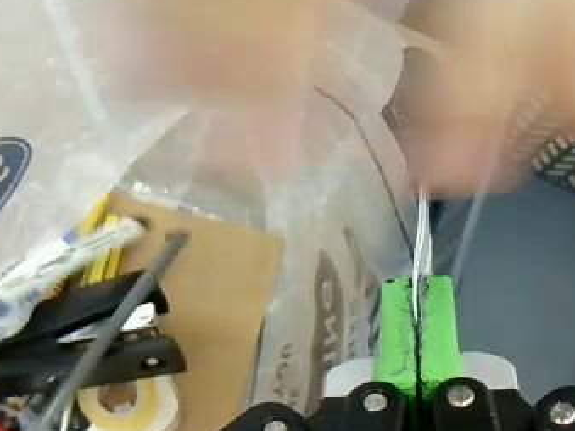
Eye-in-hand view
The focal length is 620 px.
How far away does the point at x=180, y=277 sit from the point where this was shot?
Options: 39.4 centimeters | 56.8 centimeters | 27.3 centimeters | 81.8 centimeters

39.4 centimeters

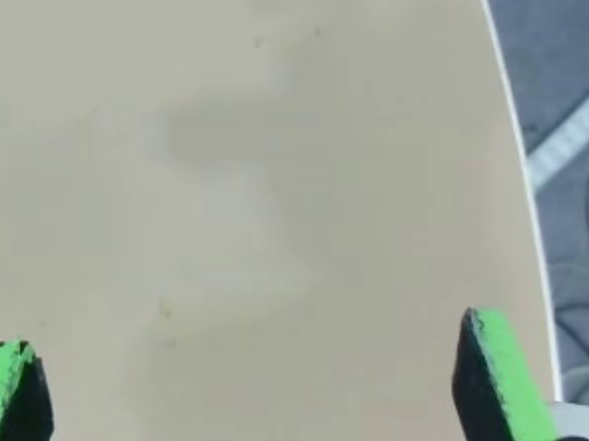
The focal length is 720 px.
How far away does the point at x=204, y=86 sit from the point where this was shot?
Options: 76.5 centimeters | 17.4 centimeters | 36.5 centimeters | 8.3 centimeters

36.5 centimeters

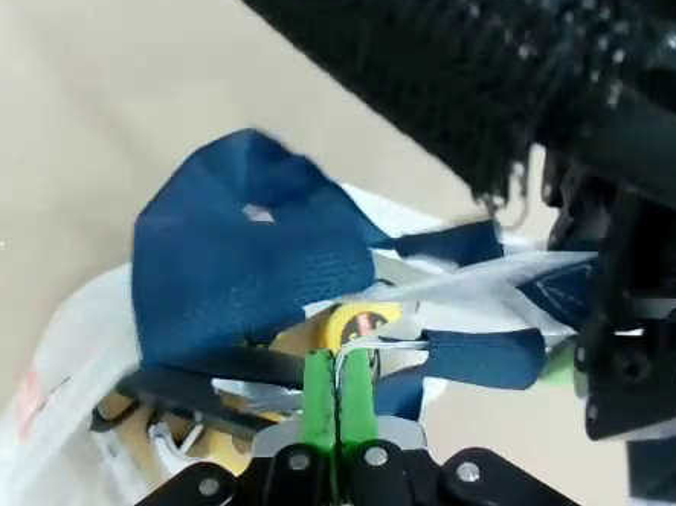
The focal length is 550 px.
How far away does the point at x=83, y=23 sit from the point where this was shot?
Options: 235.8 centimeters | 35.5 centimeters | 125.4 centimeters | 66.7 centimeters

35.5 centimeters

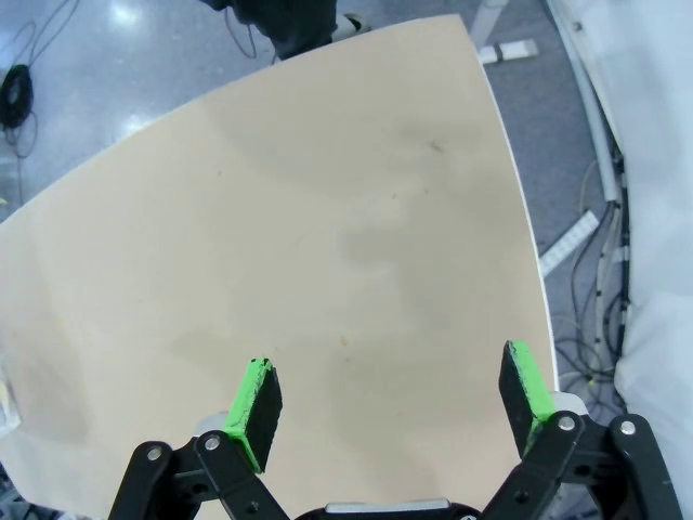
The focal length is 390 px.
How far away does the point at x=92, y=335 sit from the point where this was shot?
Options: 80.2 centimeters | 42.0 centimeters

42.0 centimeters

